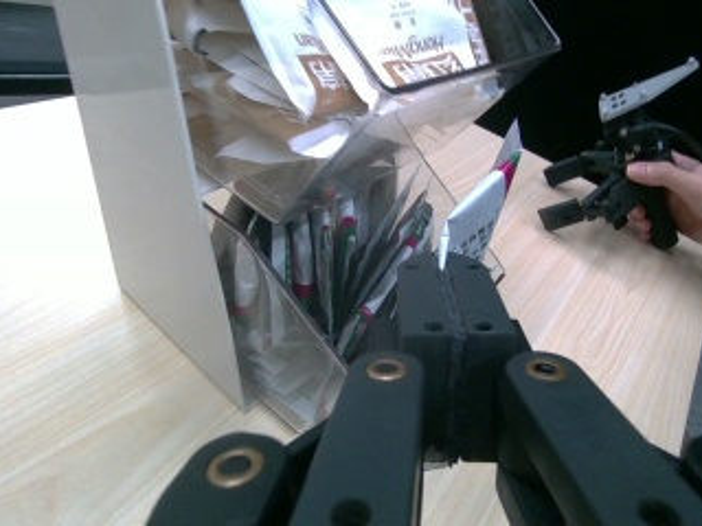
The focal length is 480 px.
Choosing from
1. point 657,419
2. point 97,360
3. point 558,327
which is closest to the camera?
point 97,360

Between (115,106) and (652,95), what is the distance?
421 mm

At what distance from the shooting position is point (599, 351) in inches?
13.56

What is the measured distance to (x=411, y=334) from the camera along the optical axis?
79mm

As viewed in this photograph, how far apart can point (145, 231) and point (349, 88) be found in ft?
0.457

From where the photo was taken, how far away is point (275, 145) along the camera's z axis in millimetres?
172

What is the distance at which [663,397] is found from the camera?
12.62 inches

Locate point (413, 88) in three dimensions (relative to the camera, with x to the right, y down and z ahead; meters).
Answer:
(0.017, -0.048, 0.129)

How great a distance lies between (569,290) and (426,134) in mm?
256

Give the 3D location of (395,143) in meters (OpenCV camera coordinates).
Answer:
(0.018, -0.047, 0.185)

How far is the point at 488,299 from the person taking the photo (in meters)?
0.089

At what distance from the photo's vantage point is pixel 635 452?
2.03 inches

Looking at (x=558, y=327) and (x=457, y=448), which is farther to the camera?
(x=558, y=327)

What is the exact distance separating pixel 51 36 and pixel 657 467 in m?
1.357

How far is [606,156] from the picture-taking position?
1.543 feet

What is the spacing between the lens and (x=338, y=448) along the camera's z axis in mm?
56

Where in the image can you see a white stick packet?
[479,209]

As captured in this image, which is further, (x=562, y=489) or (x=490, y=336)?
(x=490, y=336)
